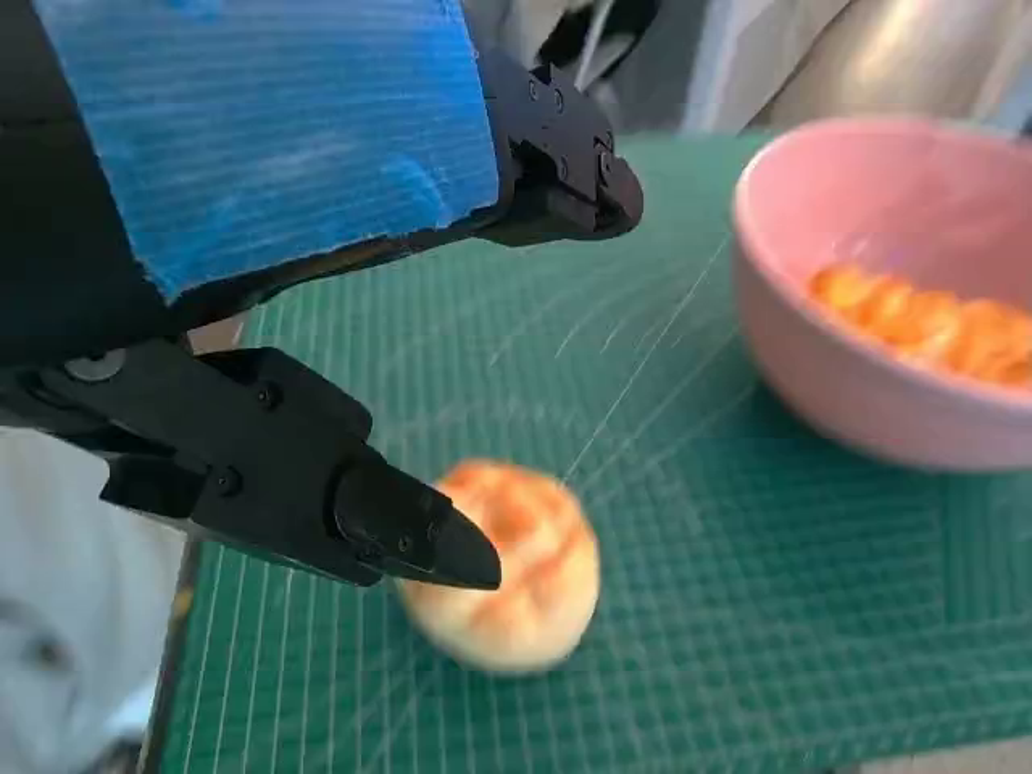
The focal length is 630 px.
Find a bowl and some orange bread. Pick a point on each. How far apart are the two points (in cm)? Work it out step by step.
Bowl: at (919, 200), depth: about 31.9 cm
Orange bread: at (521, 628), depth: about 19.9 cm
Gap in the image plane: about 26.7 cm
Depth gap = 31.9 - 19.9 = 12.0 cm
Distance = sqrt(gap in the image plane^2 + depth gap^2) = sqrt(26.7^2 + 12.0^2) = 29.3 cm
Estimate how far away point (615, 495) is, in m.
0.286
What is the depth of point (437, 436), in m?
0.306
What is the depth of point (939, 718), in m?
0.229
